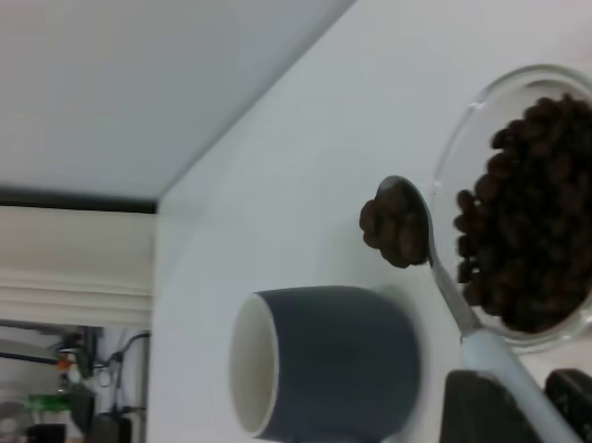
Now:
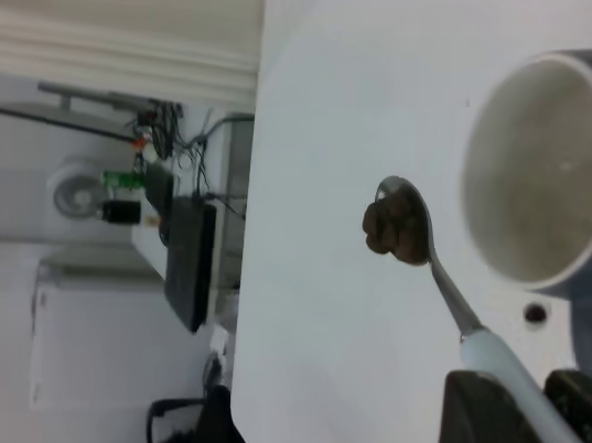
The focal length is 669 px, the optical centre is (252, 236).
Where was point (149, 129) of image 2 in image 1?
[73, 351]
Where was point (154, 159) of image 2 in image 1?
[78, 379]
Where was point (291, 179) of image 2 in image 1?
[178, 384]
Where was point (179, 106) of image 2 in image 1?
[98, 327]
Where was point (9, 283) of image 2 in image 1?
out of view
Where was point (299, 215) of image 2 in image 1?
[184, 415]
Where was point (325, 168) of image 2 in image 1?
[199, 372]
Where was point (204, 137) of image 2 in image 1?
[120, 353]
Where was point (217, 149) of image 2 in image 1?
[132, 363]
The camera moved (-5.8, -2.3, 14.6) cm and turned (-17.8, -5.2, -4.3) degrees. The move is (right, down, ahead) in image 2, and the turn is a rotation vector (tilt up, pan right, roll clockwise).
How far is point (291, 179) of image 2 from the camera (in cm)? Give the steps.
In image 1: (178, 384)
Lens distortion: small
With the camera's turn undone = (178, 384) rotated by (17.8, 5.2, 4.3) degrees = (237, 170)
Disparity in x = 237 - 291 = -54 px
Pixels from centre = 237 - 252 = -15 px
Depth = (focal length · move right - pixels from centre · move ahead) / disparity = (669 · (-5.8) - (-15) · 14.6) / (-54) = (-3880.2 - (-219)) / (-54) = -3661.2 / (-54) = 67.8 cm
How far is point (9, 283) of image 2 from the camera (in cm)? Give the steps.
In image 1: out of view, so can't triangulate
Depth by eye ≈ 283.9 cm
